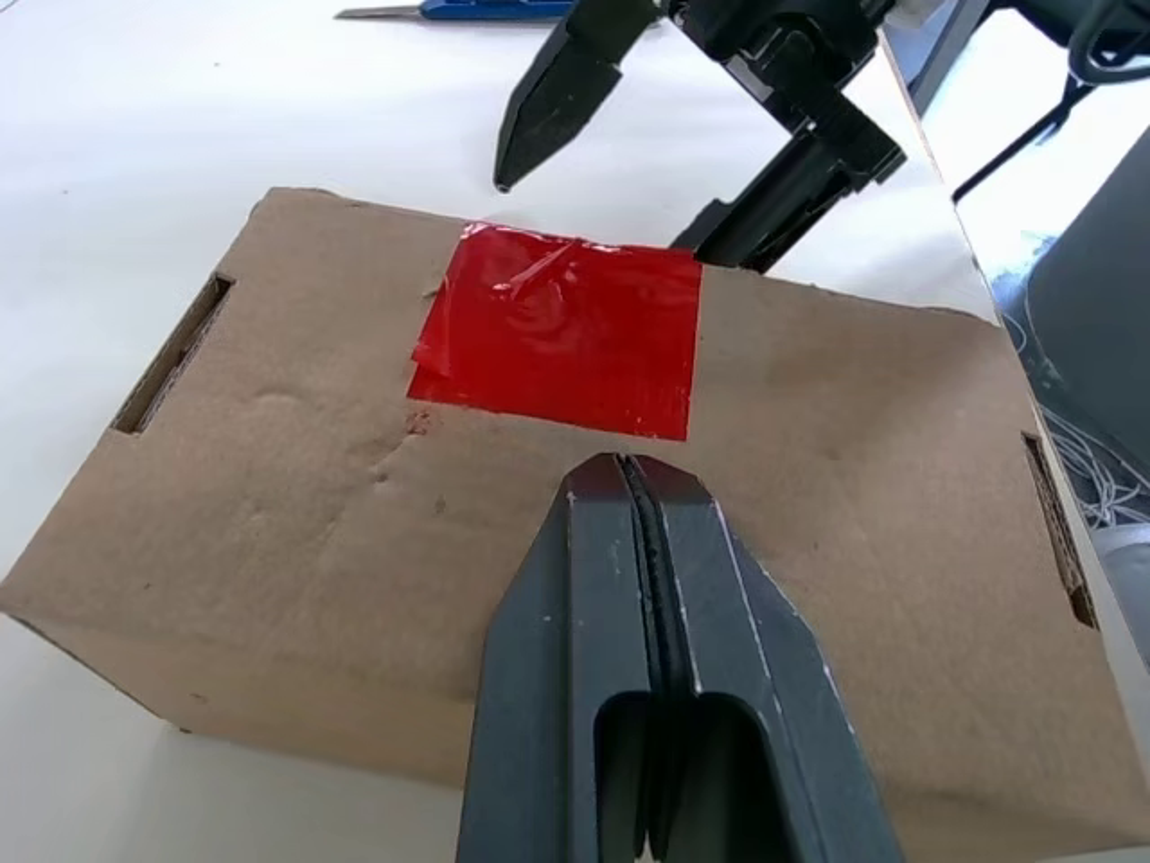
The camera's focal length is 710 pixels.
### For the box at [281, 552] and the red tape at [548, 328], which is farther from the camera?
The red tape

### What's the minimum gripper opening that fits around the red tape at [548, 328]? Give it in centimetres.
4.4 centimeters

